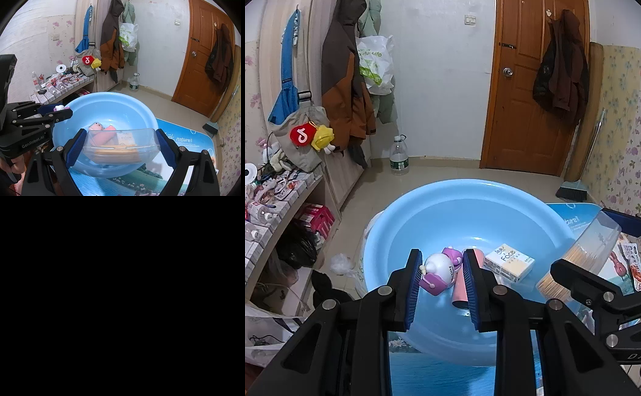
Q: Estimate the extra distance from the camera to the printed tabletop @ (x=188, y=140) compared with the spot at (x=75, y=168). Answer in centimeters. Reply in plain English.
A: The front-to-back separation from the spot at (x=75, y=168) back to the printed tabletop @ (x=188, y=140) is 15.6 centimeters.
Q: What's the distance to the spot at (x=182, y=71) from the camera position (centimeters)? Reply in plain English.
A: The distance from the camera to the spot at (x=182, y=71) is 111.9 centimeters.
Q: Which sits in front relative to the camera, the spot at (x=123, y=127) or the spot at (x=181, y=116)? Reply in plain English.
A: Of the two, the spot at (x=123, y=127) and the spot at (x=181, y=116), the one nearest the camera is the spot at (x=123, y=127).
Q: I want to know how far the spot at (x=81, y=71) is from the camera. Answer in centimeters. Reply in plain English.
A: The distance from the camera to the spot at (x=81, y=71) is 102.1 centimeters.
